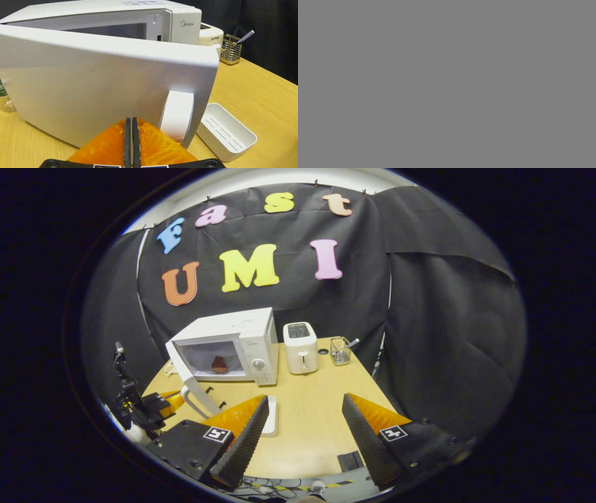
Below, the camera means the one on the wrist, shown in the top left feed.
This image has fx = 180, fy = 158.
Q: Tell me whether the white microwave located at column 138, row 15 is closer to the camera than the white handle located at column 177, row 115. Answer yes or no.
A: No.
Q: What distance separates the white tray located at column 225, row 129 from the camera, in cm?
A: Approximately 31.9 centimeters.
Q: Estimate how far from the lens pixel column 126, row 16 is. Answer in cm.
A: Approximately 27.1 centimeters.
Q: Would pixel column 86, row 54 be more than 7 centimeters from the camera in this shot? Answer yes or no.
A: Yes.
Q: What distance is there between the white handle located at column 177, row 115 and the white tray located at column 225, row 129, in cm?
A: Approximately 24.5 centimeters.
